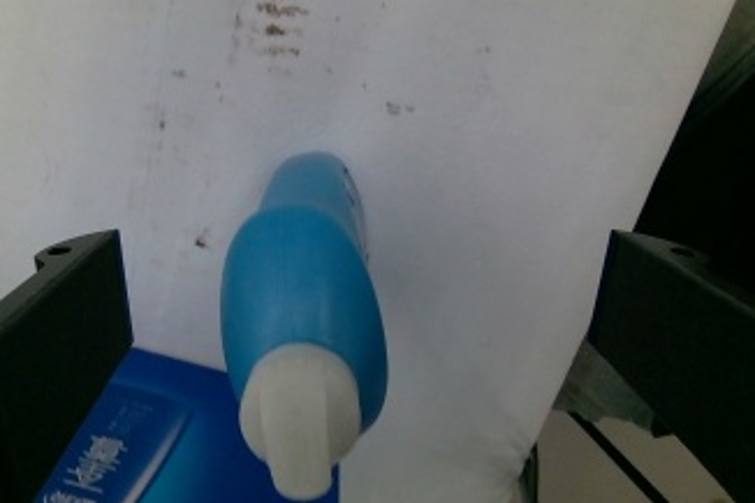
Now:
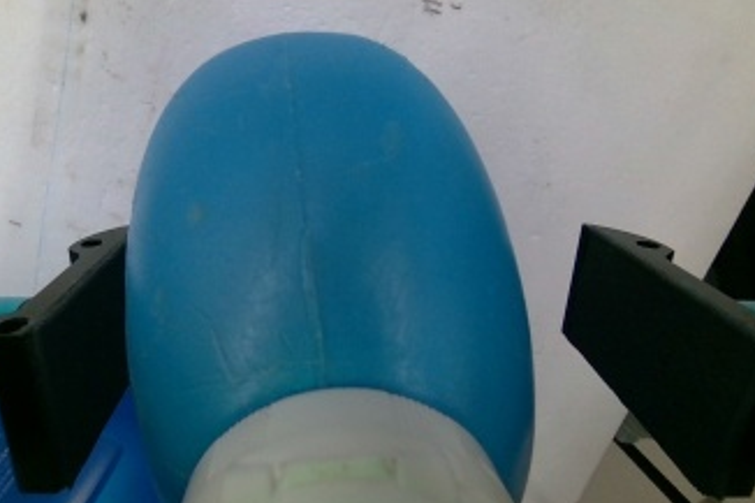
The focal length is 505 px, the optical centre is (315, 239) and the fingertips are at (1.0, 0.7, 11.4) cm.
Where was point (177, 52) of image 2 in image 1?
[223, 145]
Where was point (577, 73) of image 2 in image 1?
[497, 148]
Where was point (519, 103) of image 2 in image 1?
[458, 170]
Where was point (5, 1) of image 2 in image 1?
[112, 117]
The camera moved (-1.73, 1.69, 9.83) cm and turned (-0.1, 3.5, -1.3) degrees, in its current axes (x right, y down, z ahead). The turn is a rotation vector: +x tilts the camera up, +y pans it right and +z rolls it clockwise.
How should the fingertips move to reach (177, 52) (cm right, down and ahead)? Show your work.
Same point in image 1: (223, 145)
Lens distortion: small
Without the rotation = (223, 145) rotated by (0.1, -3.5, 1.3) degrees = (193, 140)
Parallax in y = 140 − 52 = 88 px
Pixels from centre = 140 − 239 = -99 px
Depth = (focal length × move down − pixels from centre × move ahead) / parallax = (505 × 1.69 − (-99) × 9.83) / 88 = (853.45 − (-973.17)) / 88 = 1826.62 / 88 = 20.8 cm
Right of the camera = (x − centre x) × depth / focal length = (177 − 315) × 20.8 / 505 = -5.7 cm
Down from the camera = (y − centre y) × depth / focal length = (52 − 239) × 20.8 / 505 = -7.7 cm
From the fingertips = (right, down, depth) − fingertips = (-5.7, -7.7, 20.8) − (1.0, 0.7, 11.4) = (-6.7, -8.4, 9.4) cm
Between the fingers? no
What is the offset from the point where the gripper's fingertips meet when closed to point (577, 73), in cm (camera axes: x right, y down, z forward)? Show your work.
Same point in image 1: (497, 148)
Lens distortion: small
Without the rotation = (497, 148) rotated by (0.1, -3.5, 1.3) degrees = (465, 153)
Parallax in x = 465 − 577 = -112 px
Pixels from centre = 465 − 315 = 150 px
Depth = (focal length × move right − pixels from centre × move ahead) / parallax = (505 × (-1.73) − 150 × 9.83) / (-112) = (-873.65 − 1474.5) / (-112) = -2348.15 / (-112) = 21.0 cm
Right of the camera ≈ 11.1 cm
Down from the camera ≈ -6.9 cm
From the fingertips = (right, down, depth) − fingertips = (11.1, -6.9, 21.0) − (1.0, 0.7, 11.4) = (10.1, -7.6, 9.6) cm
Between the fingers? no
